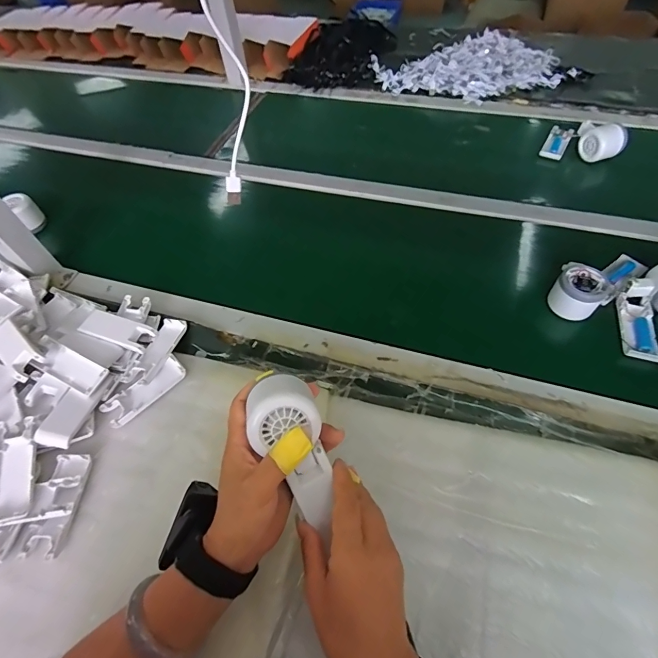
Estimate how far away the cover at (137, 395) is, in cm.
49.0
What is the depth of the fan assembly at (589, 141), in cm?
73.6
